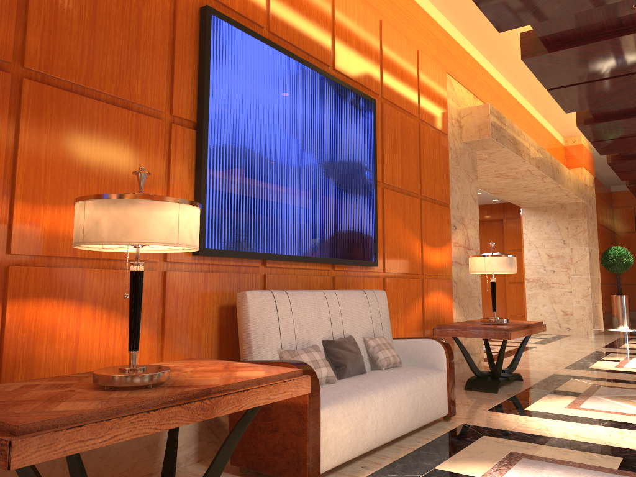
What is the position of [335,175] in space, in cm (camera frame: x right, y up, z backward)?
(13, 31, -420)

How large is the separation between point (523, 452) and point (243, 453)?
65.0 inches

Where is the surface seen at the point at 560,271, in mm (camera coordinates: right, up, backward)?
(5152, -1160, -11691)

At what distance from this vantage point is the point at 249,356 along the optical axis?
2978 millimetres

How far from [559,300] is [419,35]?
26.1 feet

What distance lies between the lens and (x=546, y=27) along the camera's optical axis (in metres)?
5.16

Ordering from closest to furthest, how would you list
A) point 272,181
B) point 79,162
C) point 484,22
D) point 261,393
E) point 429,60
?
point 261,393 → point 79,162 → point 272,181 → point 429,60 → point 484,22

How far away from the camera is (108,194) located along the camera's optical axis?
1.86 m

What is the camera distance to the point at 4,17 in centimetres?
229

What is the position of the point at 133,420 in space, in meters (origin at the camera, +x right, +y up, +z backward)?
(-0.56, -0.62, -1.66)

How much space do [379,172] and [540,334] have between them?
8174mm

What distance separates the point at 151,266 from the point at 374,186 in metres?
2.33

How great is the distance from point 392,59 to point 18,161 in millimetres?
3773

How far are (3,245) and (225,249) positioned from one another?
3.94ft

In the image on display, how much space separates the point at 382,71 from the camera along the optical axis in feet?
16.6

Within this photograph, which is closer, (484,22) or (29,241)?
(29,241)

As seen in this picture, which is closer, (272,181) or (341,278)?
(272,181)

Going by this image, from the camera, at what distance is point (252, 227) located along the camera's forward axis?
11.1 ft

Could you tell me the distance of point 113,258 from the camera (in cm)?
264

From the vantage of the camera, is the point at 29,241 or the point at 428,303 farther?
the point at 428,303

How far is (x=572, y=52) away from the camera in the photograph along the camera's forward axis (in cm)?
548

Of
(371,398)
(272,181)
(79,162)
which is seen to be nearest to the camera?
(79,162)

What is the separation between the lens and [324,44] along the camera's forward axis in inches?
169
